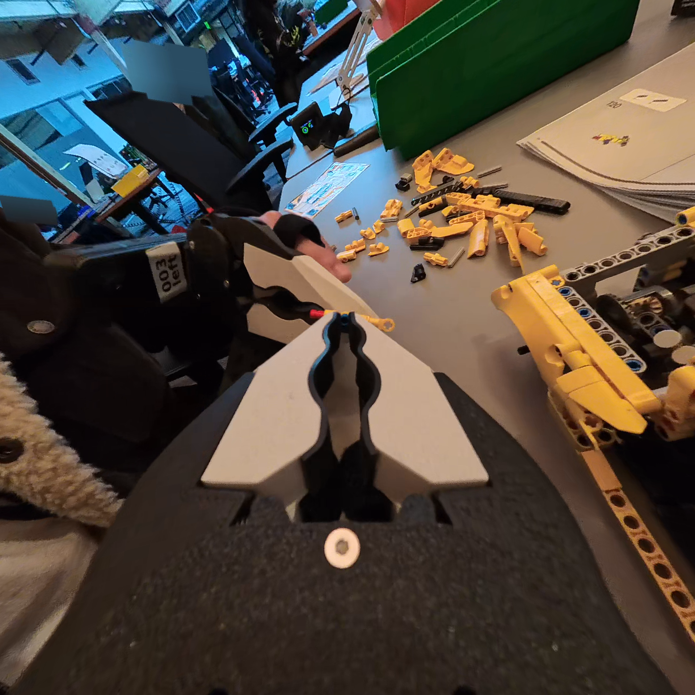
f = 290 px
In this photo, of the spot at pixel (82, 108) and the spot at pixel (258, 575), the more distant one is the spot at pixel (82, 108).
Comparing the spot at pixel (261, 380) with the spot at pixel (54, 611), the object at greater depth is the spot at pixel (54, 611).
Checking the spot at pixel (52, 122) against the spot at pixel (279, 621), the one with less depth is the spot at pixel (279, 621).
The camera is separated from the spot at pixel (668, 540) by 12 cm.
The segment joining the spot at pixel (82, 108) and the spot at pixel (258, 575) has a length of 770 cm.
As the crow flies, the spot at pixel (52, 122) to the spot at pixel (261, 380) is 731 cm.
